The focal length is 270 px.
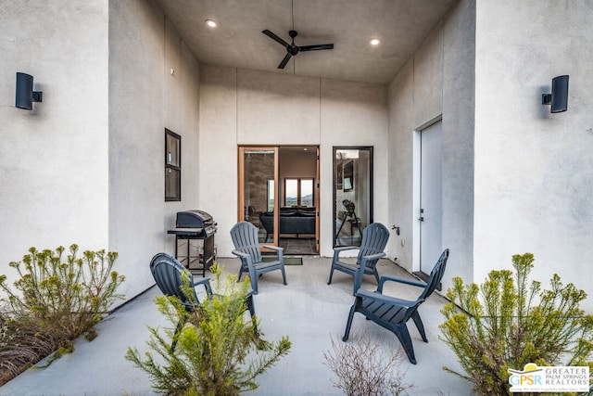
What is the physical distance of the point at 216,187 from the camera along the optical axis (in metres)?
5.60

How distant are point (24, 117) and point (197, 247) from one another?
9.93ft

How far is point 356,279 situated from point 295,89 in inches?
157

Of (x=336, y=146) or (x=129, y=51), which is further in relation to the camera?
(x=336, y=146)

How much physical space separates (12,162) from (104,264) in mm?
1447

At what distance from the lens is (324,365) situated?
2.04m

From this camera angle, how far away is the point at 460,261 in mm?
3098

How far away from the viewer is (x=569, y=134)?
114 inches

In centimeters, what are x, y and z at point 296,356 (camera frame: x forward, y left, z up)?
(215, 0, -126)

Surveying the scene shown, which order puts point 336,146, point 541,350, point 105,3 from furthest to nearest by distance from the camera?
point 336,146 → point 105,3 → point 541,350

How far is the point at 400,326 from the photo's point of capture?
6.85 feet

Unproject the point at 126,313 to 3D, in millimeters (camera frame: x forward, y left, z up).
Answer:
(2943, 1859, -1266)

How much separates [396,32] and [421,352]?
13.3 feet

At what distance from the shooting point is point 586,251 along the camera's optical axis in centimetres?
292

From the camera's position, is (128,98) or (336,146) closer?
(128,98)

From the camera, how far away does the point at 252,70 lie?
5551mm

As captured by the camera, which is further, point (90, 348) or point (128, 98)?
point (128, 98)

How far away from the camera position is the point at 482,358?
4.72ft

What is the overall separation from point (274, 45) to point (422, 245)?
13.4 feet

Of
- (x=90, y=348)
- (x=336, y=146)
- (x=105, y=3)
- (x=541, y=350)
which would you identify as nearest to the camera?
(x=541, y=350)

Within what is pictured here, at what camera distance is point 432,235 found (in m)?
4.04

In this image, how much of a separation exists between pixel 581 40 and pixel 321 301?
4.04 m

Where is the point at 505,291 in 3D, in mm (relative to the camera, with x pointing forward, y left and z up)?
(1421, -1103, -494)
